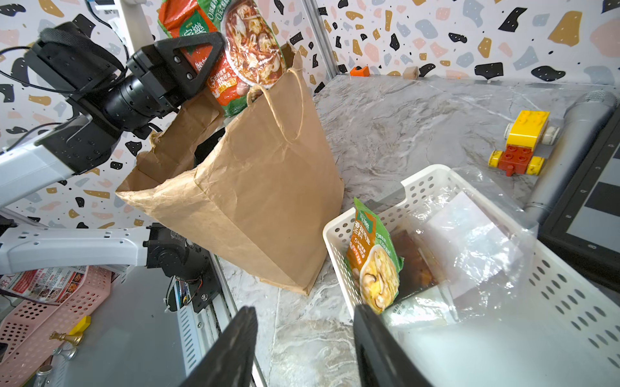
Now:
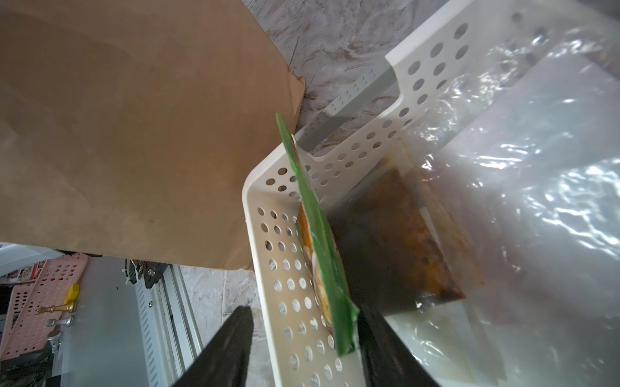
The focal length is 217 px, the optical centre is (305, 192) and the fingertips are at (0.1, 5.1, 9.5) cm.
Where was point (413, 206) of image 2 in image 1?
[414, 247]
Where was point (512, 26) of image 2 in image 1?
[448, 181]
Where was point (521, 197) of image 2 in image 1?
[455, 241]
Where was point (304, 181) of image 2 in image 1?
[377, 223]
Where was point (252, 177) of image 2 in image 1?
[330, 225]
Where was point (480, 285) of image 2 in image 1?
[445, 280]
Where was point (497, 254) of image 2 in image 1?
[450, 266]
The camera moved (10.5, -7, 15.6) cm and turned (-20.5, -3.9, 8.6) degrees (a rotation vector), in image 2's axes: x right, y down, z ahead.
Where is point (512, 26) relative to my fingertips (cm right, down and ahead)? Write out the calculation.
Match in image 1: (448, 181)
Lens distortion: small, but non-square pixels can throw off triangulation
Estimated depth ≈ 11.6 cm
Right of the camera ≈ 11.1 cm
Down from the camera ≈ -8.3 cm
Offset = (right, down, depth) − fingertips = (11.1, -8.3, 11.6) − (0.1, 5.1, 9.5) = (11.0, -13.4, 2.1) cm
If I closed now, would that point be between the fingertips? no
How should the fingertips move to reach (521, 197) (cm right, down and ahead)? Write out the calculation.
Match in image 1: (455, 241)
Lens distortion: small, but non-square pixels can throw off triangulation
Estimated depth ≈ 10.1 cm
Right of the camera = (x − centre x) × depth / focal length = (521 − 305) × 10.1 / 217 = 10.1 cm
Down from the camera = (y − centre y) × depth / focal length = (197 − 192) × 10.1 / 217 = 0.2 cm
Offset = (right, down, depth) − fingertips = (10.1, 0.2, 10.1) − (0.1, 5.1, 9.5) = (10.0, -4.9, 0.6) cm
If I closed now, would that point be between the fingertips? no
